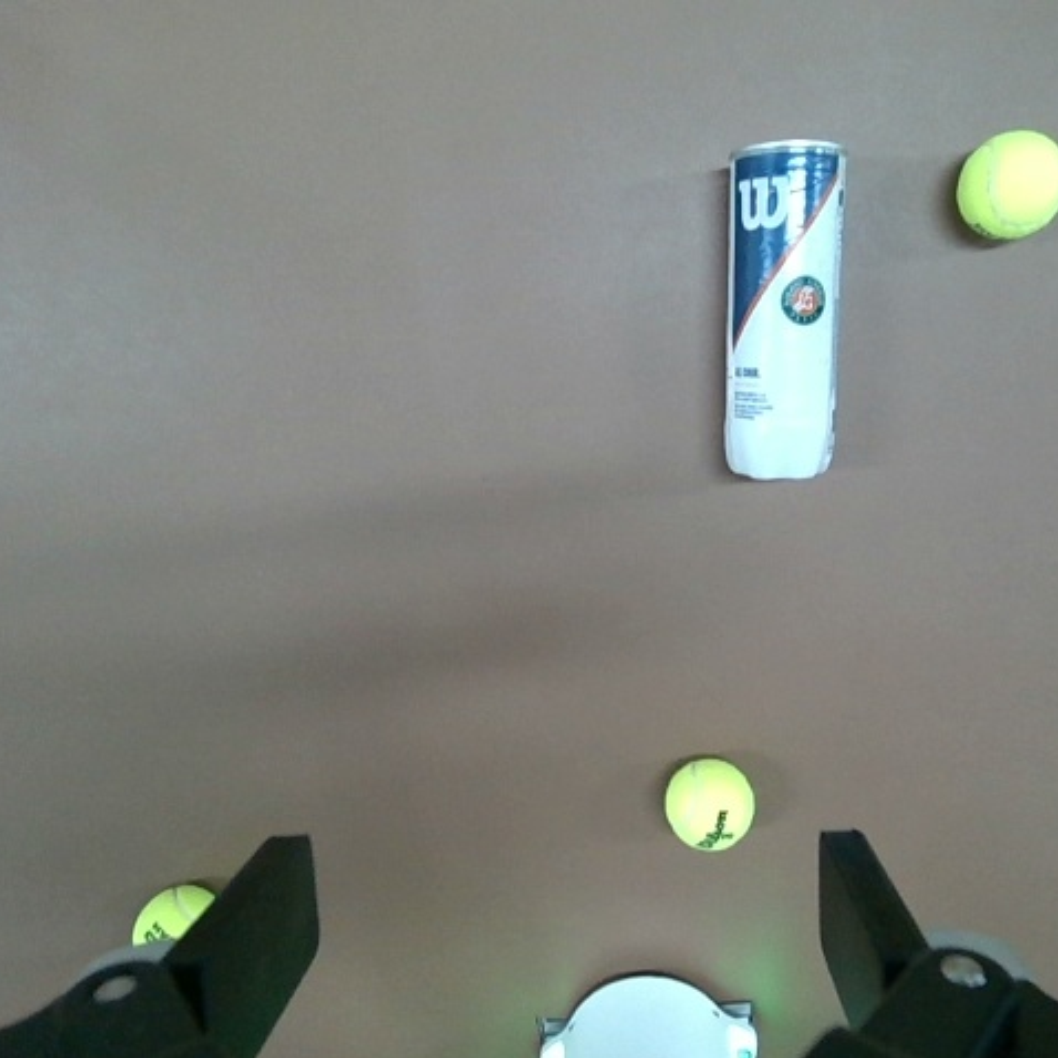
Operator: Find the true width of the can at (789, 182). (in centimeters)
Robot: 6.9 cm
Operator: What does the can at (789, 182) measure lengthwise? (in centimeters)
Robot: 20.8 cm
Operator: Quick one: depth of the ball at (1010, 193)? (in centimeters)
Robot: 53.4 cm
